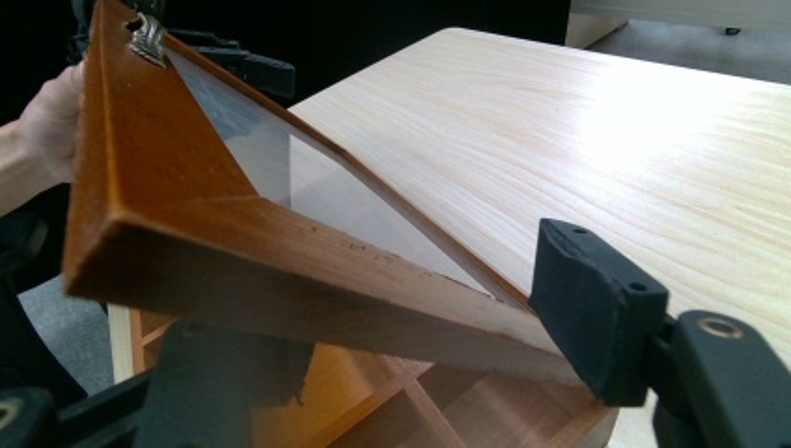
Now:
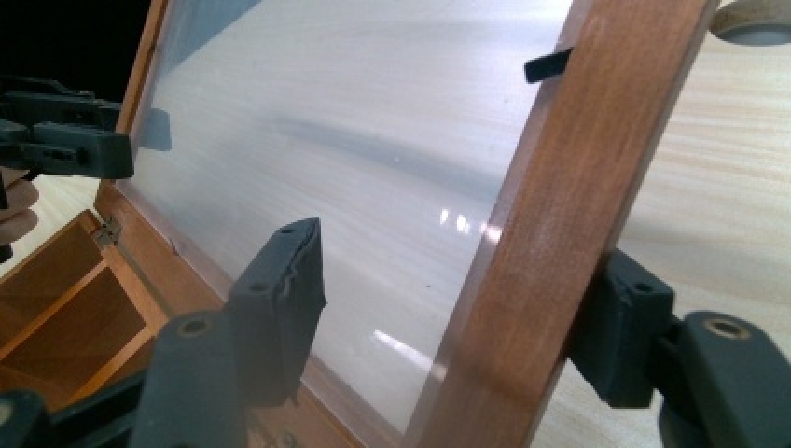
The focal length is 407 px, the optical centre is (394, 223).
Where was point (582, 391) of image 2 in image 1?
hidden
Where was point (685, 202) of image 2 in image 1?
[774, 270]
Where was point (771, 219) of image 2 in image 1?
out of view
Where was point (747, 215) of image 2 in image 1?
out of view
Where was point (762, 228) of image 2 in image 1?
out of view
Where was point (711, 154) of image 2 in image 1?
out of view
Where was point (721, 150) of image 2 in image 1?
out of view
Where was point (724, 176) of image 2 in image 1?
out of view
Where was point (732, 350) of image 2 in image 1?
on the gripper
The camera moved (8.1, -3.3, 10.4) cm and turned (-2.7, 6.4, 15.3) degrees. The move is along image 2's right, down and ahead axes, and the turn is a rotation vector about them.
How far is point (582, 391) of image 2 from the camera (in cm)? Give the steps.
Match in image 1: hidden, so can't triangulate
Depth ~ 13.6 cm
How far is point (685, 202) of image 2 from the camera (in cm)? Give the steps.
Match in image 1: (774, 270)
Lens distortion: small
Without the rotation = (774, 270) rotated by (2.7, -6.4, -15.3) degrees = (694, 160)
Parallax in y = 160 - 202 = -42 px
Pixels from centre = 160 - 223 = -63 px
Depth = (focal length * move down - pixels from centre * move ahead) / parallax = (407 * (-3.3) - (-63) * 10.4) / (-42) = (-1343.1 - (-655.2)) / (-42) = -687.9 / (-42) = 16.4 cm
